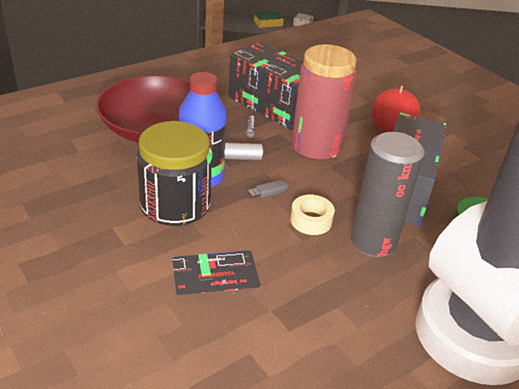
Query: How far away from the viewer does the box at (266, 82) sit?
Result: About 854 millimetres
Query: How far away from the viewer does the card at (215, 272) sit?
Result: About 637 millimetres
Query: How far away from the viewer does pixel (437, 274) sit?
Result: About 557 millimetres
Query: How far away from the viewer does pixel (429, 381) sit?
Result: About 552 millimetres
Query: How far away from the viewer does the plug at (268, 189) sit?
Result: About 738 millimetres
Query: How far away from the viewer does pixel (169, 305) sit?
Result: About 599 millimetres
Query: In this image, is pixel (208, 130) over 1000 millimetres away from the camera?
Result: No
